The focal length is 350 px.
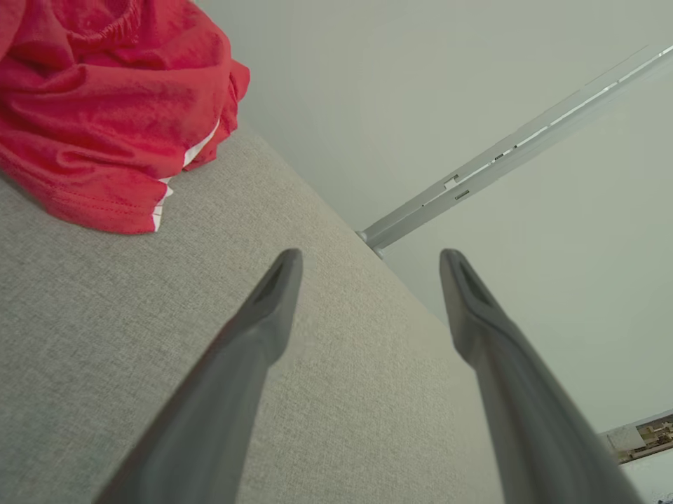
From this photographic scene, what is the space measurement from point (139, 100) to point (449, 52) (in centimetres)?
57.8

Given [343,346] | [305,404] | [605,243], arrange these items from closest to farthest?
1. [305,404]
2. [343,346]
3. [605,243]

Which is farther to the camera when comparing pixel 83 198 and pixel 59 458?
pixel 83 198

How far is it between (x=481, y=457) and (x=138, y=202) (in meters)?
0.458

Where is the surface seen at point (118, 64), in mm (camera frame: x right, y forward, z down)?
(-139, 218, -119)

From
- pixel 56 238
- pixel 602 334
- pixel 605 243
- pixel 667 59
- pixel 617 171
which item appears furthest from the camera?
pixel 602 334

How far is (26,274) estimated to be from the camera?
16.1cm

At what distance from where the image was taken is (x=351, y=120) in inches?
26.95

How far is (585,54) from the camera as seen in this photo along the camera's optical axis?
1.841 feet

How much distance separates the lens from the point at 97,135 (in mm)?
185

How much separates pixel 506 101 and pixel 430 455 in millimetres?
625

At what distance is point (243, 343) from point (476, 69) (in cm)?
69.8

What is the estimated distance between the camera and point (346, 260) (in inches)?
15.91

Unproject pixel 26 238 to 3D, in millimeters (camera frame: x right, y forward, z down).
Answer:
(-148, 167, -7)

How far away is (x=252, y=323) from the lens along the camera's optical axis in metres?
0.077

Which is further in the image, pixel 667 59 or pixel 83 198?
pixel 667 59

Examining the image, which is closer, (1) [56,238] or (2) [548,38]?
(1) [56,238]

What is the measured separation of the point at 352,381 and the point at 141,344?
0.170m

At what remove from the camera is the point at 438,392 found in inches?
16.02

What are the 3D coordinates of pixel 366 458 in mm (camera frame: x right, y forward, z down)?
(23, 261, 157)

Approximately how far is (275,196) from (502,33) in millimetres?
525

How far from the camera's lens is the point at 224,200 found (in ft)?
0.940

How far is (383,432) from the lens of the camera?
0.955 feet
